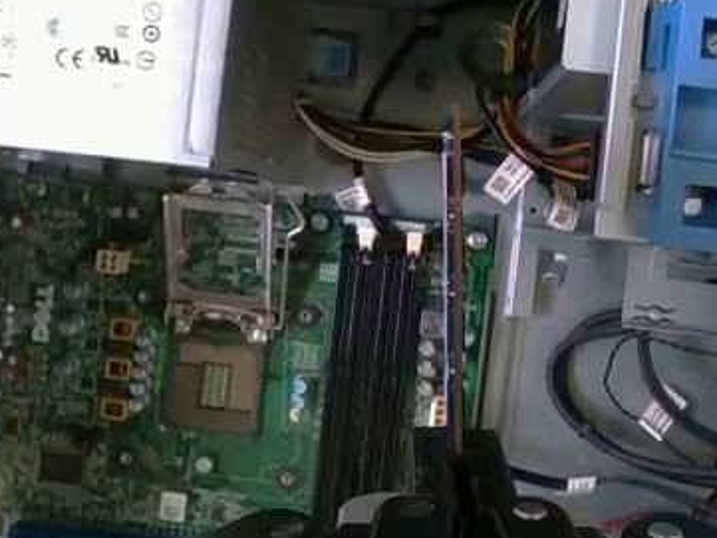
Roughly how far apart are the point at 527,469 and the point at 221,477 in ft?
0.46

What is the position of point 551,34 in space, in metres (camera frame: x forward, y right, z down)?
(0.237, 0.060, -0.073)

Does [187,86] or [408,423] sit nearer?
[187,86]

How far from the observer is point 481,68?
0.35m

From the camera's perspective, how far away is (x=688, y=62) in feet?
0.63

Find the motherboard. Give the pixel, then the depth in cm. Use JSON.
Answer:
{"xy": [84, 302], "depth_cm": 36.7}

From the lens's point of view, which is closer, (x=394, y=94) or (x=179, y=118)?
(x=179, y=118)

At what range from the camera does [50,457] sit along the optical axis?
37.3cm

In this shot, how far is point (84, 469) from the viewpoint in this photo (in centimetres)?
37.3

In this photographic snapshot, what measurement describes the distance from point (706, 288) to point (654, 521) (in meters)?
0.22

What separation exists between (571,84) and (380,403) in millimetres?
181

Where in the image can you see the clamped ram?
(451, 280)

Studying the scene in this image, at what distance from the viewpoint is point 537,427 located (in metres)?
0.37

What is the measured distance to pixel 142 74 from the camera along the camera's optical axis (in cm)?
21.6

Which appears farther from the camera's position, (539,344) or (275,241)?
(539,344)

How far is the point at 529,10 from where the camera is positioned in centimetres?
30.4

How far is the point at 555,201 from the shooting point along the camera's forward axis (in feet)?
1.04

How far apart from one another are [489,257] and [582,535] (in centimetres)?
24.3

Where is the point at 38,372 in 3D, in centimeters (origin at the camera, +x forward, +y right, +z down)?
(37.2, -14.7, 4.7)
